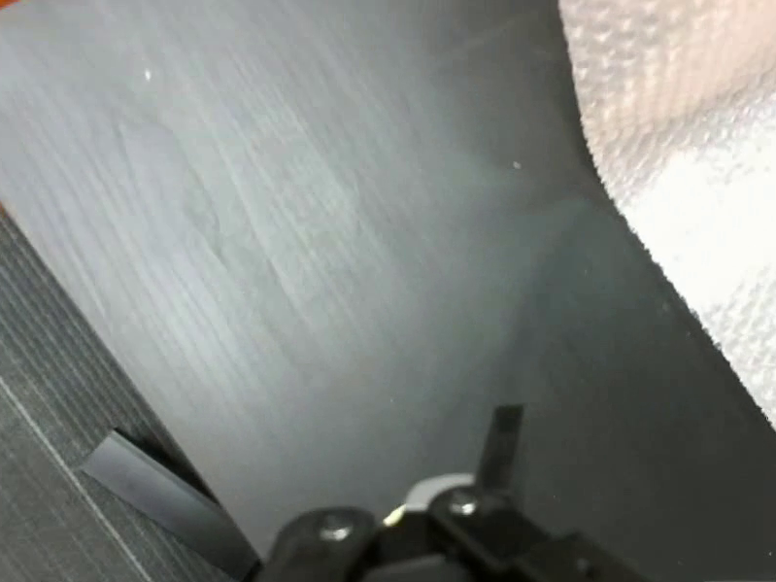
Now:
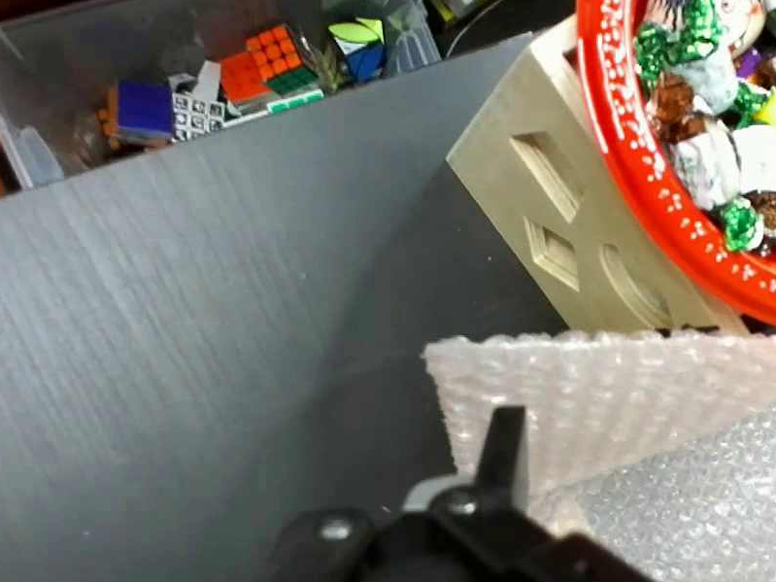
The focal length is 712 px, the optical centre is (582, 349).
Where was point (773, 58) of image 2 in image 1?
out of view
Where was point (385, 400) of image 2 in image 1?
[512, 78]
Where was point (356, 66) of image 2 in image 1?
out of view
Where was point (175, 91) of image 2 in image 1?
out of view
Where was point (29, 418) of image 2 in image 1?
[239, 104]
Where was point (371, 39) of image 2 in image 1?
out of view
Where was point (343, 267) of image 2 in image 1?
out of view
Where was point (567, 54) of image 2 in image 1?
out of view
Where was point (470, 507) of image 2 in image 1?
on the gripper
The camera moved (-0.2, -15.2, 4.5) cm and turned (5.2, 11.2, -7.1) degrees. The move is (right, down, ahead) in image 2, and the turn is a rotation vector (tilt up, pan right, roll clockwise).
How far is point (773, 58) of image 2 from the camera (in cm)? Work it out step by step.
In image 1: out of view, so can't triangulate
Depth by eye: about 23.0 cm
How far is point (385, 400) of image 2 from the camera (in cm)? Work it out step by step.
In image 1: (512, 78)
Lens distortion: small
Without the rotation = (512, 78) rotated by (-5.2, -11.2, 7.1) degrees = (402, 127)
Disparity in y = 127 - 400 = -273 px
Pixels from centre = 127 - 349 = -222 px
Depth = (focal length * move down - pixels from centre * move ahead) / disparity = (712 * (-15.2) - (-222) * 4.5) / (-273) = (-10822.4 - (-999)) / (-273) = -9823.4 / (-273) = 36.0 cm
